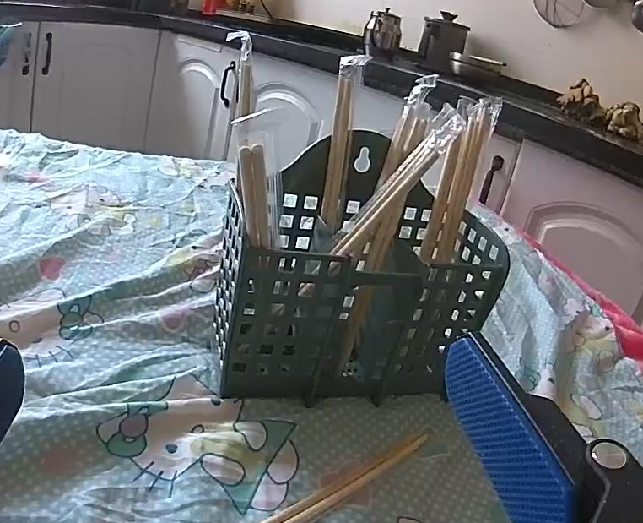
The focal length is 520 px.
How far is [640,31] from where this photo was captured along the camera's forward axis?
1.050 m

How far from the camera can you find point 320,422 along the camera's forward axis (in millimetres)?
311

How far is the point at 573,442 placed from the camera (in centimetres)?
8.0

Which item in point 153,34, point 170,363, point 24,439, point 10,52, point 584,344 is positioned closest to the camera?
point 24,439

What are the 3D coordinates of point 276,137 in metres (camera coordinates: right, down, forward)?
(-0.107, -0.300, 1.238)

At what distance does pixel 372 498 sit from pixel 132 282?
0.239m

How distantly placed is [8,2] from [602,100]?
1630 millimetres

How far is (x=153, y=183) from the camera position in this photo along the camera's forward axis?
58.8 centimetres

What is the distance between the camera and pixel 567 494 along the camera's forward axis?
7.0cm

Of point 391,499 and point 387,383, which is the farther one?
point 387,383

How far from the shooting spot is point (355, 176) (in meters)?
0.344

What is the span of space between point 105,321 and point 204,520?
6.84 inches

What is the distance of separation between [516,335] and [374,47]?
3.590ft

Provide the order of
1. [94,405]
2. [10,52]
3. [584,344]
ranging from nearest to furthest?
1. [94,405]
2. [584,344]
3. [10,52]

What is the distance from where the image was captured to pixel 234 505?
0.241 m

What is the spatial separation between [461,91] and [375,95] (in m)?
0.214

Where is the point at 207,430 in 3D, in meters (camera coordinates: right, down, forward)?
(-0.062, 0.097, 0.282)

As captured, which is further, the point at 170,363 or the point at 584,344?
the point at 584,344

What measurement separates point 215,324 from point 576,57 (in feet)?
4.138

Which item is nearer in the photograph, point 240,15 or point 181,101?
point 240,15

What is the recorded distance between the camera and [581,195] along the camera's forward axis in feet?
2.502

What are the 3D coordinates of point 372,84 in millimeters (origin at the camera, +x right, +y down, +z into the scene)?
(110, -351, 1008)

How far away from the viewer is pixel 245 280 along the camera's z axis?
0.276 metres
